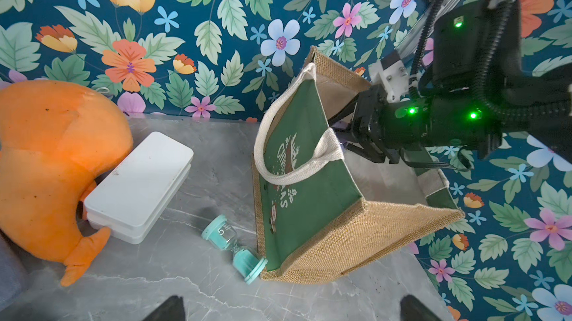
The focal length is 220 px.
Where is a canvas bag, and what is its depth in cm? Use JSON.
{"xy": [342, 209], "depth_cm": 22.2}
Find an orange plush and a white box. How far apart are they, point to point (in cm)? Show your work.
Orange plush: pixel (63, 131), depth ≈ 24.4 cm
White box: pixel (125, 205), depth ≈ 26.5 cm
Offset in the image plane ≈ 9.5 cm
Depth offset = 26.5 - 24.4 = 2.1 cm
Distance = sqrt(offset in the image plane^2 + depth offset^2) = sqrt(9.5^2 + 2.1^2) = 9.7 cm
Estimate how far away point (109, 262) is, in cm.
27.1
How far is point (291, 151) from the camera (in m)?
0.309
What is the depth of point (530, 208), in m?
0.467
